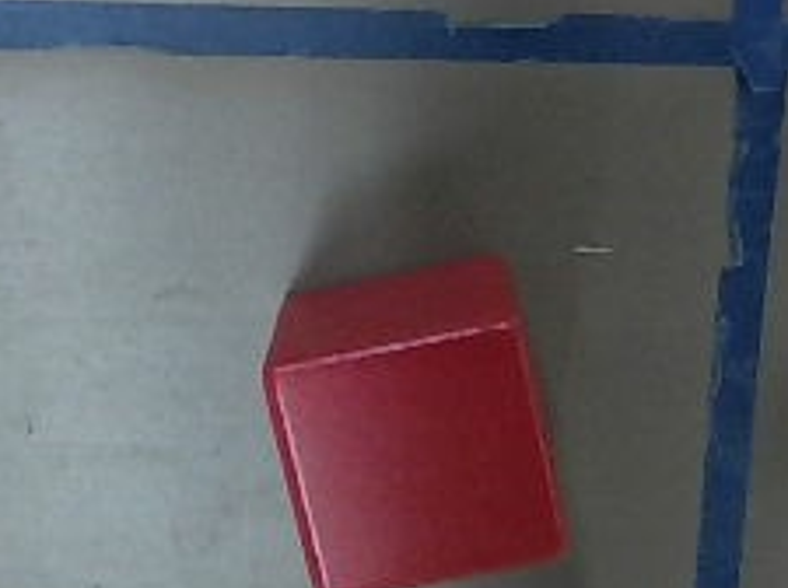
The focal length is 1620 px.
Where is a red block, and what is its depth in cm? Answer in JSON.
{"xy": [404, 393], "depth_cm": 29.4}
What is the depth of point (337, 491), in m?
0.299
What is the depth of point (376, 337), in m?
0.298
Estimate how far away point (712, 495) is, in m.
0.354
